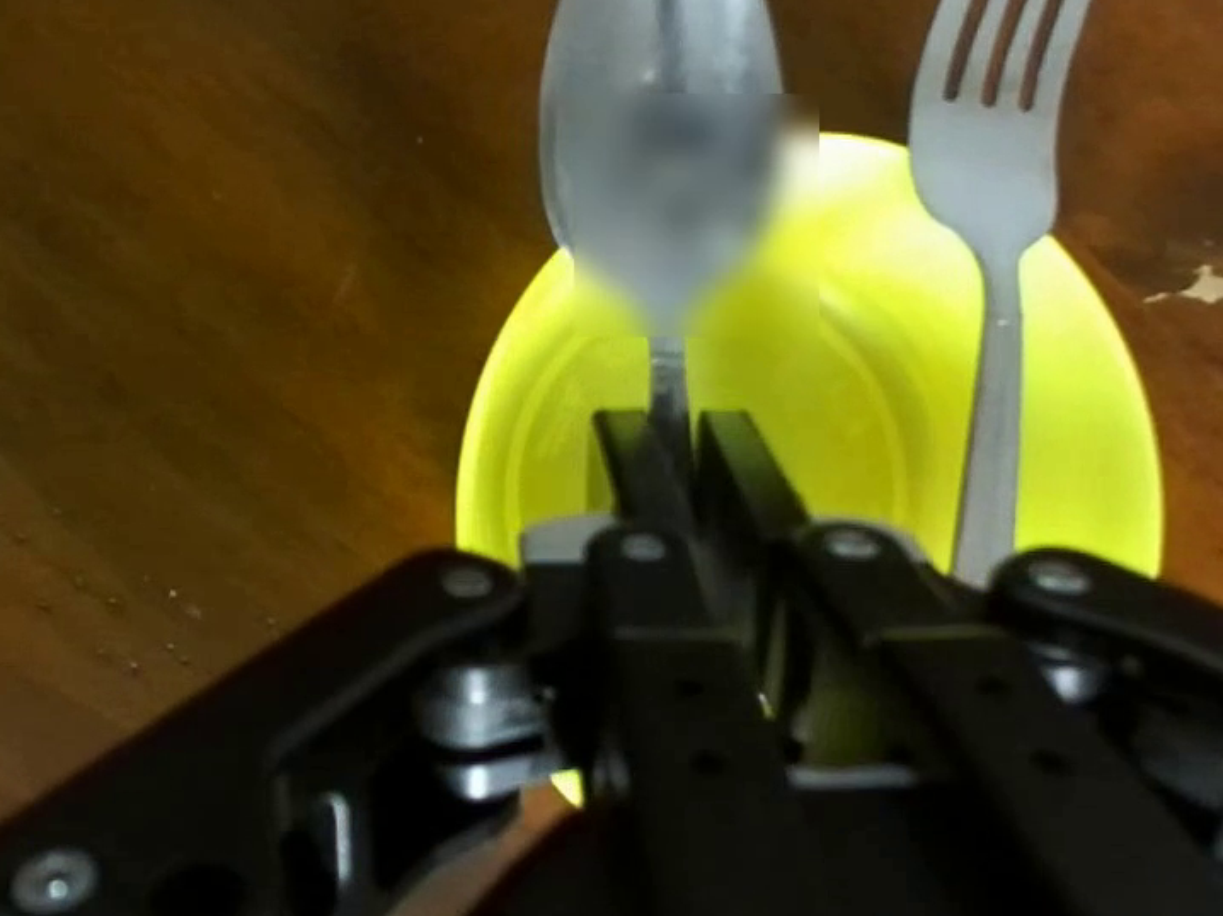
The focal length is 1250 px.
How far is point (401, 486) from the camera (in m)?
0.231
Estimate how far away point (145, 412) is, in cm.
22.2
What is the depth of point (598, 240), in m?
0.167
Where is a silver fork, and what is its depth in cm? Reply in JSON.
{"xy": [983, 130], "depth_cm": 20.5}
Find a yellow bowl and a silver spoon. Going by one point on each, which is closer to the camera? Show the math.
Yellow bowl: pixel (832, 343), depth ≈ 24.9 cm
Silver spoon: pixel (658, 67), depth ≈ 16.5 cm
Comparison: 16.5 < 24.9
Closer to the camera: silver spoon
